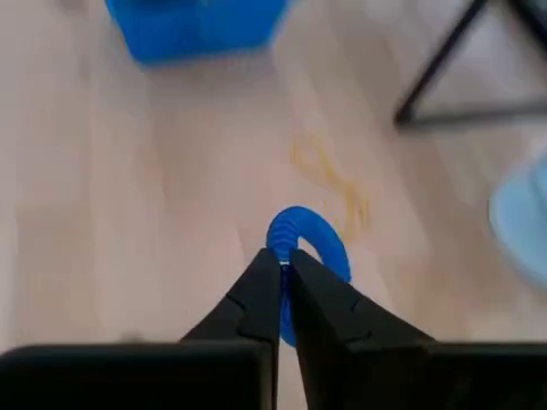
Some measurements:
what is the distance from camera to pixel x=544, y=65 minus the distance to pixel x=94, y=243
Tell me briefly. Answer: 18.7 centimeters.
More than 60 centimeters between the camera and pixel x=149, y=93? Answer yes or no. Answer: No.
Looking at this photo, is pixel x=22, y=235 or pixel x=455, y=188 farther from where the picture was taken? Tell me briefly. Answer: It's pixel x=455, y=188.
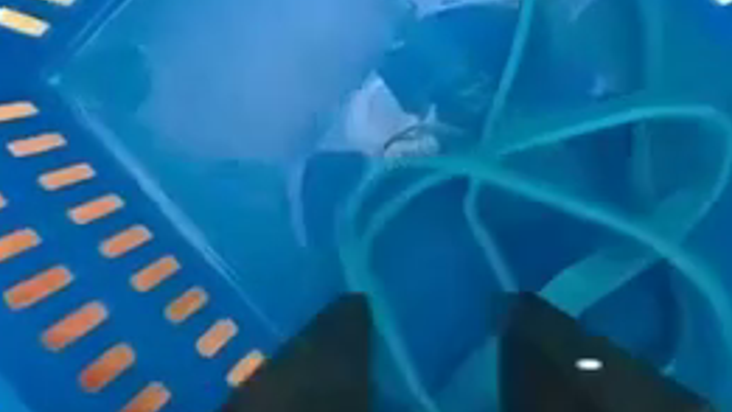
More than 30 centimeters between the camera and pixel x=419, y=65? Answer yes or no. Answer: No.
